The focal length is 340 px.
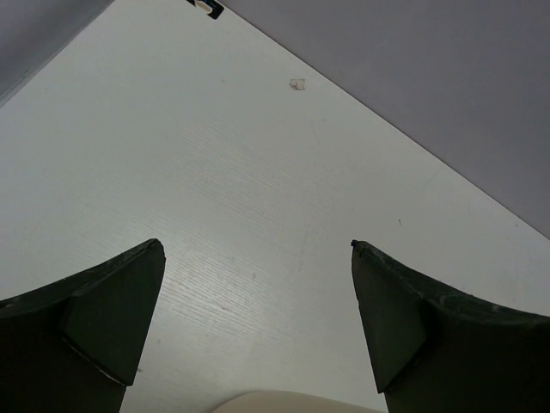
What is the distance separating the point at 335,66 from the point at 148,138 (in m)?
0.316

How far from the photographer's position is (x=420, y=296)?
0.085 meters

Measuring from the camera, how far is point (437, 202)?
0.570m

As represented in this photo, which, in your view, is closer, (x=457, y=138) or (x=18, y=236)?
(x=18, y=236)

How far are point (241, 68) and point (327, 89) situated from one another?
0.148 m

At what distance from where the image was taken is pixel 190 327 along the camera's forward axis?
35.3 centimetres

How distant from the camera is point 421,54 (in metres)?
0.468

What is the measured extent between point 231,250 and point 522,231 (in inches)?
23.21

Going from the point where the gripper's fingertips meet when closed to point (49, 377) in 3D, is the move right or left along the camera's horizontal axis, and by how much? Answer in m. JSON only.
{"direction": "left", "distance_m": 0.042}

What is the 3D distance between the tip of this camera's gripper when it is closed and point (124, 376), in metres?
0.069

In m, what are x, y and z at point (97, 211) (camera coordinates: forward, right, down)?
(0.352, -0.179, 0.002)

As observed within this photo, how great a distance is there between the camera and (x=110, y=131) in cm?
38.4

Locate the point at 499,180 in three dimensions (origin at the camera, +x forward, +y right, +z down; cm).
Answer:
(59.9, 41.5, -5.3)

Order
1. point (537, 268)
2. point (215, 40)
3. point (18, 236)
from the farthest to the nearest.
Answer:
point (537, 268), point (215, 40), point (18, 236)

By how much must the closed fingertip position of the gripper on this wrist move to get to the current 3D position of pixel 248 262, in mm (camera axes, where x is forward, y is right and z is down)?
(252, -18, 46)

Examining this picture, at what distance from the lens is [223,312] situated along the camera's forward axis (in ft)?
1.218

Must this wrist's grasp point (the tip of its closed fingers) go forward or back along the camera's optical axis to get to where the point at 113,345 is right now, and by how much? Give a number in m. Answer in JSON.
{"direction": "back", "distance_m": 0.049}

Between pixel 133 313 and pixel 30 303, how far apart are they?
0.043 metres

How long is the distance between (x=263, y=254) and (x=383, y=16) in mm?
352

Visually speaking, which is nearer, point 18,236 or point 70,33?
point 18,236

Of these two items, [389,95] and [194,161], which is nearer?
[194,161]

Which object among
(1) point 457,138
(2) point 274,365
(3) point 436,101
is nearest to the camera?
(2) point 274,365

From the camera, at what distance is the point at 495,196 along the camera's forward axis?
634 millimetres

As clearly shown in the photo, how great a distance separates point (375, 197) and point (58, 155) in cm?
42.2

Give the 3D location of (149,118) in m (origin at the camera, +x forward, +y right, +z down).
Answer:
(0.408, -0.145, -0.111)

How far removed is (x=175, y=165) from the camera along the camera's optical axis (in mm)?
403

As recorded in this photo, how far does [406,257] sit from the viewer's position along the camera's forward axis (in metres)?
0.503
